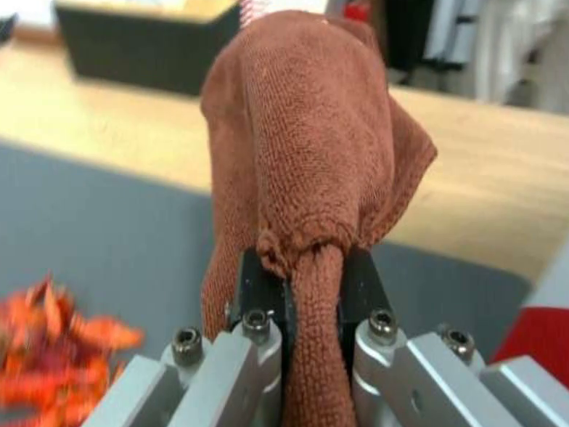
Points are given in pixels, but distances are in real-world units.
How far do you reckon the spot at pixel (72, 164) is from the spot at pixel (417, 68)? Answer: 240.8 centimetres.
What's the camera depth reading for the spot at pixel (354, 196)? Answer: 11.8 centimetres.
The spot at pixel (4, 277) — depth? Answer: 27.3 centimetres.
